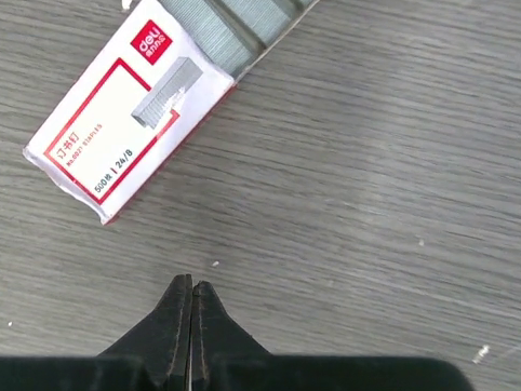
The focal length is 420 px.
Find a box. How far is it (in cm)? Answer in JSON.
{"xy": [194, 37], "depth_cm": 13.3}
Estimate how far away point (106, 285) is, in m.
0.170
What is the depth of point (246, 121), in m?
0.147
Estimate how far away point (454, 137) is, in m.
0.143
